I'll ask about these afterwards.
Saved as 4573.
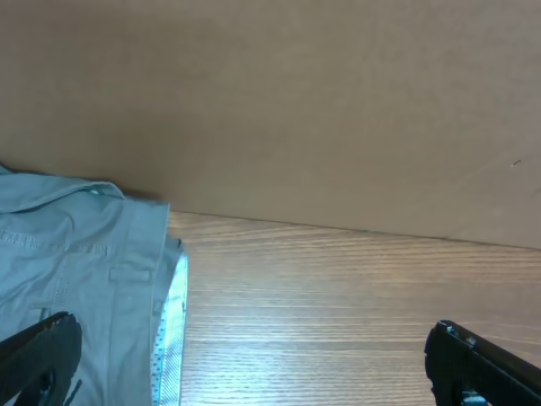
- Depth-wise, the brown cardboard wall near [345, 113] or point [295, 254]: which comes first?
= brown cardboard wall near [345, 113]
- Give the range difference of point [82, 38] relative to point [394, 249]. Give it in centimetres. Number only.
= -34.6
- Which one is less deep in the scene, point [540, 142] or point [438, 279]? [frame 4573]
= point [540, 142]
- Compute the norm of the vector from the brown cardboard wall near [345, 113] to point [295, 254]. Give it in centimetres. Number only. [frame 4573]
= 25.6
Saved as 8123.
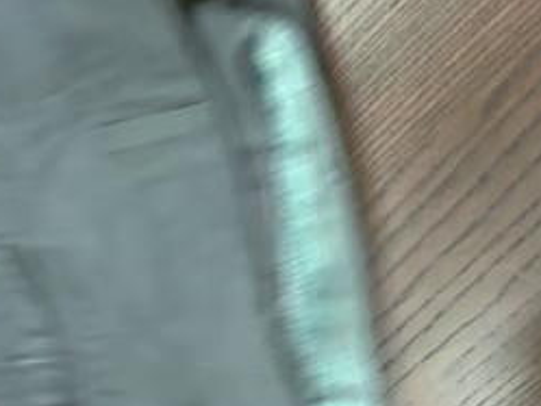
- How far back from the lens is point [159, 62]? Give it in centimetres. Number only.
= 28.2
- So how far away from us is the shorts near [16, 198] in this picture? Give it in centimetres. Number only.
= 30.8
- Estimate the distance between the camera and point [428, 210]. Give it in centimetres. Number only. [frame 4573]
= 51.1
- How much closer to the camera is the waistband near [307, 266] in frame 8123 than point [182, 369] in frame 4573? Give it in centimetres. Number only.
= 11.7
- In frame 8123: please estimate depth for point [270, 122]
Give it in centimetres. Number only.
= 28.5
